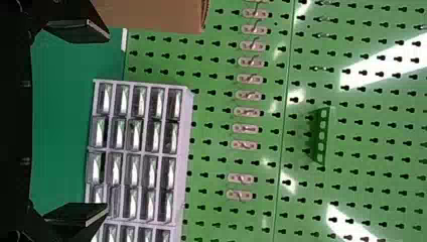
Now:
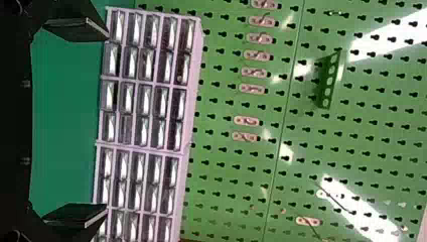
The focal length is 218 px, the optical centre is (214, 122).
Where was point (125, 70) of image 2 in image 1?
[112, 140]
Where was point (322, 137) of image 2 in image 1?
[321, 191]
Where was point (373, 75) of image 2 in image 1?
[364, 125]
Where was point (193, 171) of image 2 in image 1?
[188, 234]
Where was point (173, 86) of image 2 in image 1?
[162, 154]
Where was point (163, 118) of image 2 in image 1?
[153, 189]
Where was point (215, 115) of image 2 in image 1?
[207, 173]
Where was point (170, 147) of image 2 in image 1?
[161, 219]
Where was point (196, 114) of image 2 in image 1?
[189, 173]
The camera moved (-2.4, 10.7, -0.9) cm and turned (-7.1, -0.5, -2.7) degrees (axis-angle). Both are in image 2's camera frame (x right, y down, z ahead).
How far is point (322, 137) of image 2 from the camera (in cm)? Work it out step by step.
Match in image 1: (321, 191)
Lens distortion: small
Corrected for the turn = (321, 191) rotated by (7.1, 0.5, 2.7) degrees = (317, 167)
Disparity in y = 167 - 137 = 30 px
Pixels from centre = 167 - 122 = 45 px
Depth = (focal length * move down - pixels from centre * move ahead) / disparity = (218 * 10.7 - 45 * (-0.9)) / 30 = (2332.6 - (-40.5)) / 30 = 2373.1 / 30 = 79.1 cm
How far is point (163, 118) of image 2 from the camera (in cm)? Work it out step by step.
Match in image 1: (153, 189)
Lens distortion: small
Corrected for the turn = (153, 189) rotated by (7.1, 0.5, 2.7) degrees = (154, 157)
Disparity in y = 157 - 118 = 39 px
Pixels from centre = 157 - 122 = 35 px
Depth = (focal length * move down - pixels from centre * move ahead) / disparity = (218 * 10.7 - 35 * (-0.9)) / 39 = (2332.6 - (-31.5)) / 39 = 2364.1 / 39 = 60.6 cm
